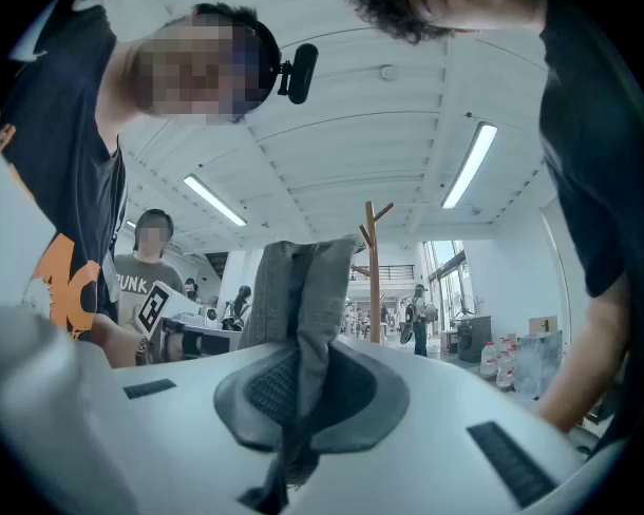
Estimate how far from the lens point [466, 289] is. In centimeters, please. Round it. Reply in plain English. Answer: Seen from the camera, point [466, 289] lies at a depth of 305 centimeters.
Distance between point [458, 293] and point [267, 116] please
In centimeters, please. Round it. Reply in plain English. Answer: The real-world distance between point [458, 293] and point [267, 116] is approximately 512 centimeters.
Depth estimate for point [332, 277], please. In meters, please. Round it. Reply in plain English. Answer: In camera coordinates, point [332, 277] has a depth of 0.10 meters.
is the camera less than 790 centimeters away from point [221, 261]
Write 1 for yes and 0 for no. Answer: 1
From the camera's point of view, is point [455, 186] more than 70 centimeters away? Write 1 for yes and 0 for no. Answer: 1
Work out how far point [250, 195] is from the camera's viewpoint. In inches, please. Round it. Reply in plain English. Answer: The distance between the lens and point [250, 195] is 90 inches.
